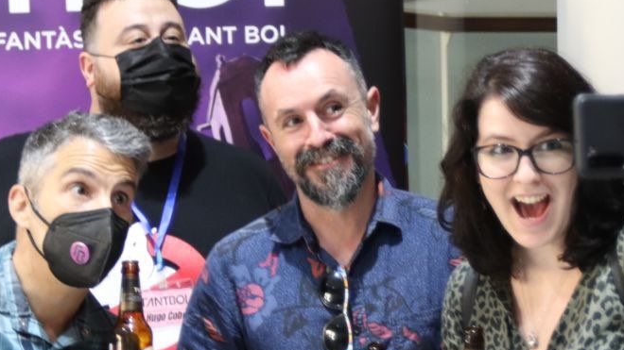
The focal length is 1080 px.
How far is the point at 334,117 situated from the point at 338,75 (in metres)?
0.10

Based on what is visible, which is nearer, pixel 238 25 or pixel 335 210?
pixel 335 210

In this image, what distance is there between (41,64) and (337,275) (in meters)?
1.62

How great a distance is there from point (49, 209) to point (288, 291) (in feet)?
1.81

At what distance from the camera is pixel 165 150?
3219 mm

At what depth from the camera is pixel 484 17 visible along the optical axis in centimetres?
502

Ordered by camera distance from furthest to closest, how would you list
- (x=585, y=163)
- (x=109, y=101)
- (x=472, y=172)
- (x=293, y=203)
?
(x=109, y=101) → (x=293, y=203) → (x=472, y=172) → (x=585, y=163)

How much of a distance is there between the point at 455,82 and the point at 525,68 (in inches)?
119

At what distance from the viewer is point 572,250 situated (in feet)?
6.45

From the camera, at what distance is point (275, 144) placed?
99.5 inches

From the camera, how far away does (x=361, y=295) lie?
244cm

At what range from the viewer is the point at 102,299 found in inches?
120

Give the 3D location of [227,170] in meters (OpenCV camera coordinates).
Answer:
(-0.26, -0.01, 3.36)

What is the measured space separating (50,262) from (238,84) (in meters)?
1.46

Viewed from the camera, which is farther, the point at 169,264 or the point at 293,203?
the point at 169,264

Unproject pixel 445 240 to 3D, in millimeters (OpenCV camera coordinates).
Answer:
(314, 153, 2511)

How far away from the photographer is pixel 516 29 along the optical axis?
16.4ft

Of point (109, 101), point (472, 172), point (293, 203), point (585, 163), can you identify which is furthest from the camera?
point (109, 101)

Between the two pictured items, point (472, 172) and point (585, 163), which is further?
point (472, 172)

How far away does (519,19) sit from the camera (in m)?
4.99

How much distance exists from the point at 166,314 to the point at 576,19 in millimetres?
1701

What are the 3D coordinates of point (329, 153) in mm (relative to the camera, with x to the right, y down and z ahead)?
(40, -49, 2429)

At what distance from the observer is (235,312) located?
2480 mm
